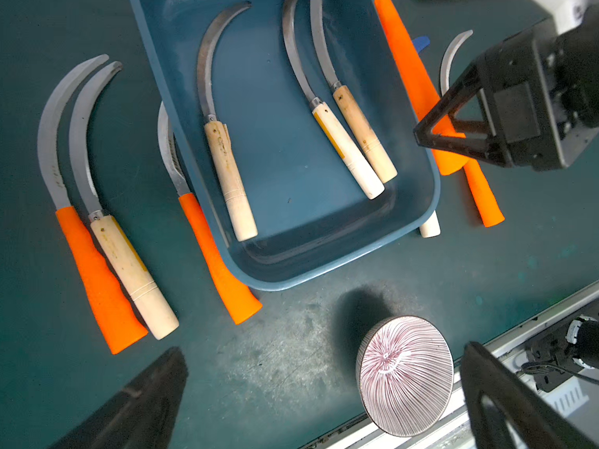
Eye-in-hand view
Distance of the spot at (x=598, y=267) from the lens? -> 41.5cm.
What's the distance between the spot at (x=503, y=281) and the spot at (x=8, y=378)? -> 58.9cm.
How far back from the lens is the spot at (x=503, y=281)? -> 37.7cm.
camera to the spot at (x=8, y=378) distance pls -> 26.4cm.
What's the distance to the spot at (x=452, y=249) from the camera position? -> 36.6cm.
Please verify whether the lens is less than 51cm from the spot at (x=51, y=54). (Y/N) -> Y.
